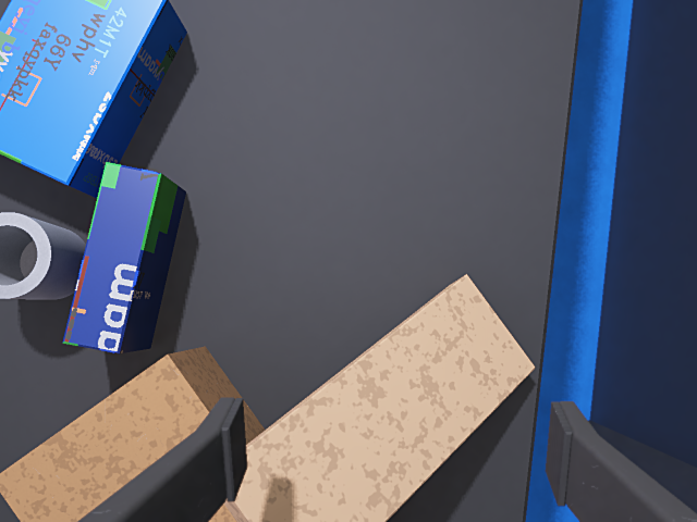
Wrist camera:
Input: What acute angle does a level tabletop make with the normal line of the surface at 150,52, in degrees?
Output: Approx. 0 degrees.
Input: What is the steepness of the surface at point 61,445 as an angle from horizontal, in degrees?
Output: Approx. 0 degrees.
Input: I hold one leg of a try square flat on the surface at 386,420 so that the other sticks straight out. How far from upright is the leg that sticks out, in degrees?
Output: Approx. 29 degrees.
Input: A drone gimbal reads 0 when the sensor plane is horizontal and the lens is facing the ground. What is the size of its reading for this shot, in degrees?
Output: Approx. 5 degrees.
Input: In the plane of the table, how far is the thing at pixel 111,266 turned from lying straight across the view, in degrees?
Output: Approx. 79 degrees.
